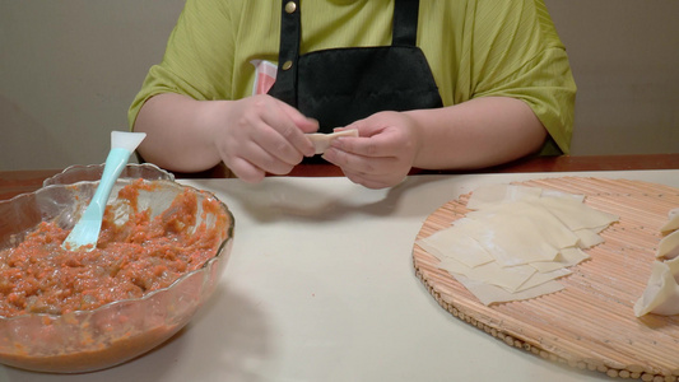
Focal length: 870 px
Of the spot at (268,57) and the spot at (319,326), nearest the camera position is the spot at (319,326).
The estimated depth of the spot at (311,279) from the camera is 100.8 centimeters.
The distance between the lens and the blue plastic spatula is 100.3 centimeters.
